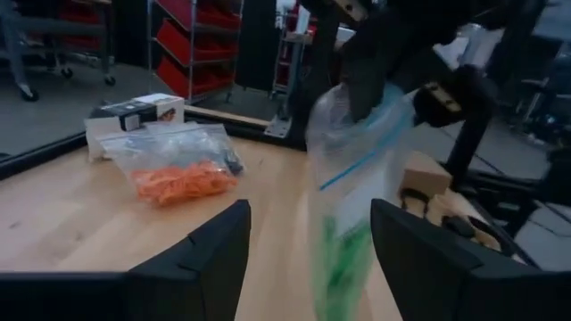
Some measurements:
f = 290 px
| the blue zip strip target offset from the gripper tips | right by 67 millimetres / up by 10 millimetres / forward by 101 millimetres |
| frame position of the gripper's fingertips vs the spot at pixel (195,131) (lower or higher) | lower |
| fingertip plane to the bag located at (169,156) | 320 millimetres |
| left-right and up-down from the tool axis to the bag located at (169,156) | left by 191 millimetres / down by 85 millimetres |
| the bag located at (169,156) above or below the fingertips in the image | above |
